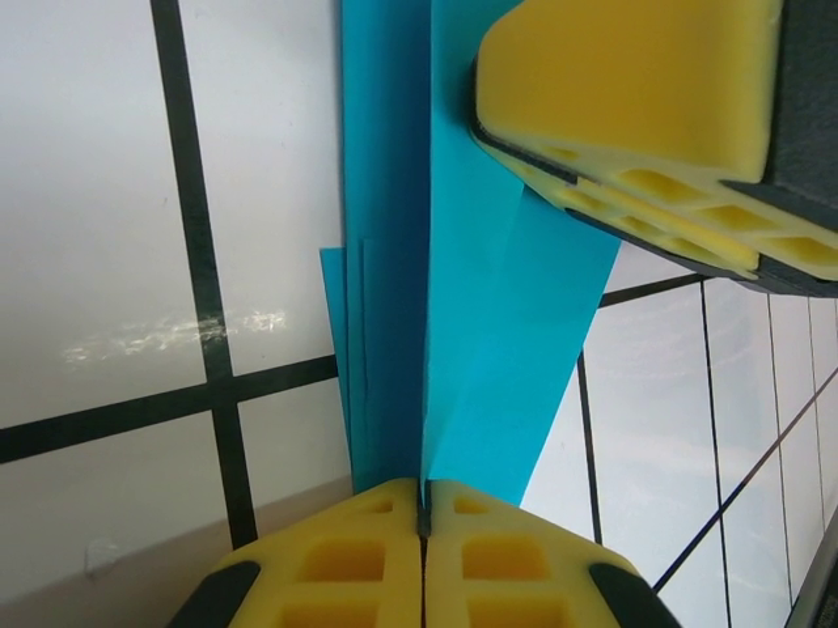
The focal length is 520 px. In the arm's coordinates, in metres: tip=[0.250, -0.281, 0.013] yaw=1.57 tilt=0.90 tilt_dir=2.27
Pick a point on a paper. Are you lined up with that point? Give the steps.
Paper: at (386, 196)
Going straight down, the gripper lands at: (400, 498)
Gap right in the image ≈ -0.009 m
Gap up in the image ≈ 0.055 m
Image right, in the arm's axes = (cos(yaw), sin(yaw)) = (cos(1.57), sin(1.57)) = (0.001, 1.000)
Image up, in the arm's axes = (-sin(yaw), cos(yaw)) = (-1.000, 0.001)
Move = gap right * image right + gap up * image up = -0.009 * (0.001, 1.000) + 0.055 * (-1.000, 0.001) = (-0.055, -0.009) m
Target = tip + move = (0.250, -0.281) + (-0.055, -0.009) = (0.195, -0.290) m
Distance to move = sqrt((-0.055)^2 + (-0.009)^2) = 0.056 m
Lined up (within 0.02 m)? 0.056 >= 0.02, so no
